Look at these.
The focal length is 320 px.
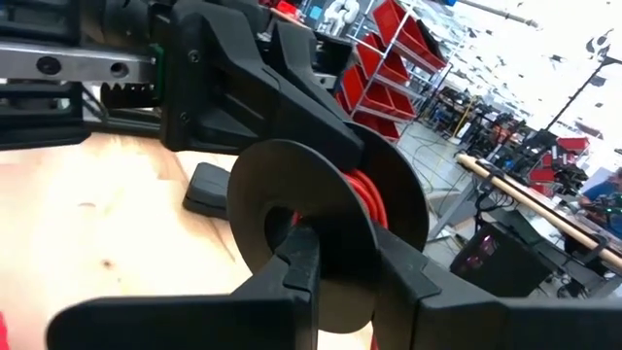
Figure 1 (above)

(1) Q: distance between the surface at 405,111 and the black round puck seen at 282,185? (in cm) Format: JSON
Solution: {"result_cm": 373.2}
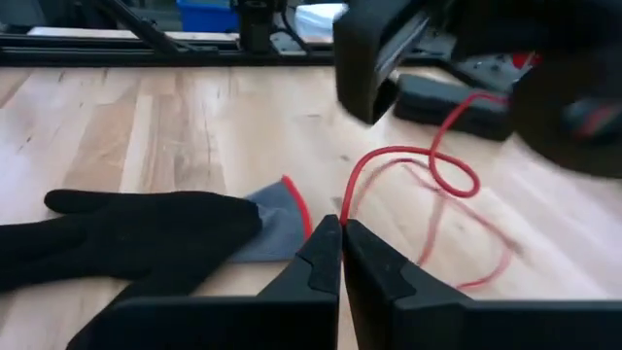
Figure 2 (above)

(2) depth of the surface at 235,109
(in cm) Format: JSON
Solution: {"result_cm": 39.6}
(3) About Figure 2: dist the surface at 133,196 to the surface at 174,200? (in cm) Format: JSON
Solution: {"result_cm": 3.5}
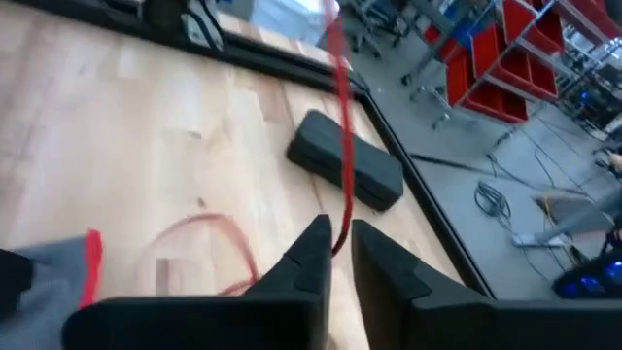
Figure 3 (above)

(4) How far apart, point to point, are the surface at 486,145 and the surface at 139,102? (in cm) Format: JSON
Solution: {"result_cm": 356.4}
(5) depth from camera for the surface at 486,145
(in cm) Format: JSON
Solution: {"result_cm": 327.6}
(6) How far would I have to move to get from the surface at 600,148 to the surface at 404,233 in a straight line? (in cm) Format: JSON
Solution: {"result_cm": 543.2}
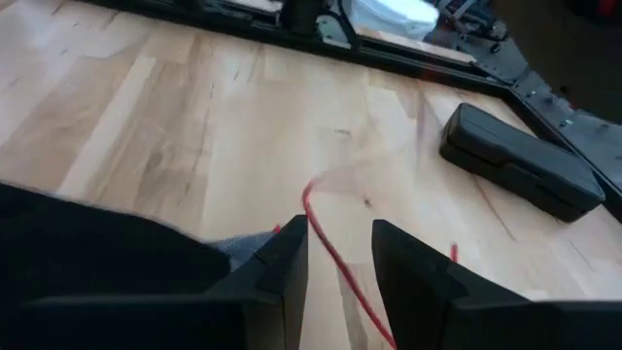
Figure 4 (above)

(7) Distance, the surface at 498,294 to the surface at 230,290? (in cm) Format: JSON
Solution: {"result_cm": 5.1}
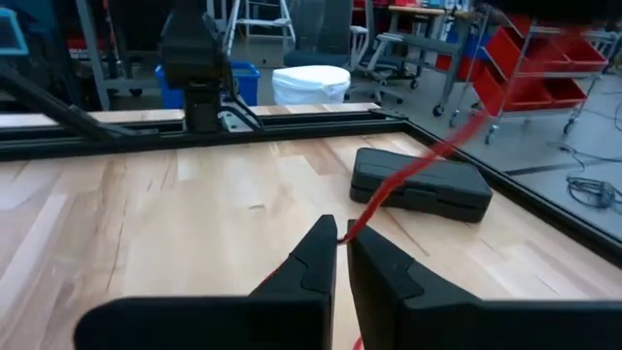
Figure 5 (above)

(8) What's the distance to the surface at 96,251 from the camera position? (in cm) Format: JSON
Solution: {"result_cm": 27.6}
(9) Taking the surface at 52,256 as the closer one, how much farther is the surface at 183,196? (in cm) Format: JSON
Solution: {"result_cm": 9.1}
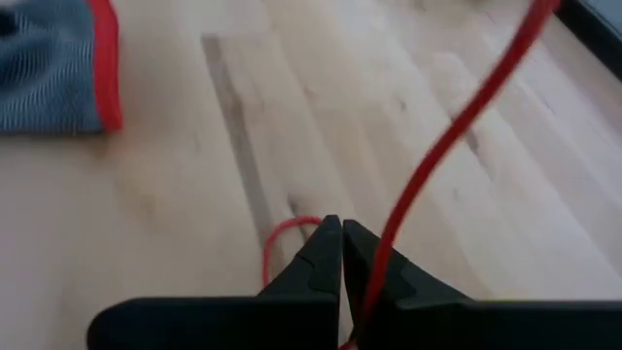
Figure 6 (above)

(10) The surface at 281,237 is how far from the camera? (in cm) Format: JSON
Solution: {"result_cm": 12.3}
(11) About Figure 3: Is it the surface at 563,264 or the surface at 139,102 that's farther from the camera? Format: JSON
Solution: {"result": "surface at 563,264"}
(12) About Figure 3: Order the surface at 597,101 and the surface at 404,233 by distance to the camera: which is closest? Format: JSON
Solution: {"result": "surface at 404,233"}
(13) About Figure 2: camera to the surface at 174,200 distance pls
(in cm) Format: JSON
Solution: {"result_cm": 24.2}
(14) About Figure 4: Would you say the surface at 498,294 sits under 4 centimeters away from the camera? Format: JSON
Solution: {"result": false}
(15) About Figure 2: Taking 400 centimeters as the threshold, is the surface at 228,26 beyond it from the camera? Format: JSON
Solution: {"result": false}
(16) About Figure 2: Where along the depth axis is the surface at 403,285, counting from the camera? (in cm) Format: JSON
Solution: {"result_cm": 6.3}
